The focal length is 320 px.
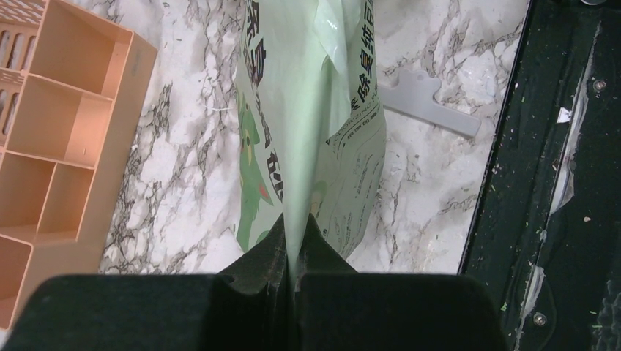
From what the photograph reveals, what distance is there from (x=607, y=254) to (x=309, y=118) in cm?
35.8

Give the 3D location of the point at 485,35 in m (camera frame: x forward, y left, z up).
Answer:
(0.339, -0.186, 0.156)

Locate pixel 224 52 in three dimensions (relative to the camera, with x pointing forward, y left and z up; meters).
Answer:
(0.382, 0.108, 0.154)

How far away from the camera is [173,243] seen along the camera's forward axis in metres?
0.371

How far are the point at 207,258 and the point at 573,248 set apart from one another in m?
0.381

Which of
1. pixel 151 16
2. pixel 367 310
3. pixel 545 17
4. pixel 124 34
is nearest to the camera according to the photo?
pixel 367 310

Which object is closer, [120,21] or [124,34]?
[124,34]

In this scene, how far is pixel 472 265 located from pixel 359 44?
0.278 m

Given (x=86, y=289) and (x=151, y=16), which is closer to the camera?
(x=86, y=289)

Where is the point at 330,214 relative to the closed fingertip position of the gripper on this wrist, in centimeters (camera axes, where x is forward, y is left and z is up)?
(3.8, -1.7, -0.2)

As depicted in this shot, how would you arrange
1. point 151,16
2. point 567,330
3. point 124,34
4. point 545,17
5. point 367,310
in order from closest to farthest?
point 367,310, point 567,330, point 545,17, point 124,34, point 151,16

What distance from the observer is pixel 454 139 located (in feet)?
1.097

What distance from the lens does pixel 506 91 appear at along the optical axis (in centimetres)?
33.0

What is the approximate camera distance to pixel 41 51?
322mm

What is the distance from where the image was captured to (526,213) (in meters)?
0.318

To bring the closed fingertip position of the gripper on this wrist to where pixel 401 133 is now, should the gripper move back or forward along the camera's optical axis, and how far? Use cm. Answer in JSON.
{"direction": "forward", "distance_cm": 19.4}

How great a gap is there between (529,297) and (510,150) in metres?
0.148

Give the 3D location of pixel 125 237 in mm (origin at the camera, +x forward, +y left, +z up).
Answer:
(381, 228, -70)

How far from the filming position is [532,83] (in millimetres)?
328

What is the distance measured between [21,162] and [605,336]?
1.974 feet

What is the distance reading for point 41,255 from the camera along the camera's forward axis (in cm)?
30.6

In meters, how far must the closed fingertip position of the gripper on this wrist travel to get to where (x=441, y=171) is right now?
0.235

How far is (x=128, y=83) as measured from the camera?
36.4cm

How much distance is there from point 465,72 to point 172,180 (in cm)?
35.4

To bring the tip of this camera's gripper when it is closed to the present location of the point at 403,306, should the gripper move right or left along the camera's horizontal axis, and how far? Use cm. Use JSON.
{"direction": "right", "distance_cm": 1.6}

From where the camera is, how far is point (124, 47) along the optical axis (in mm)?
400

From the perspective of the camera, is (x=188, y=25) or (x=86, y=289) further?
(x=188, y=25)
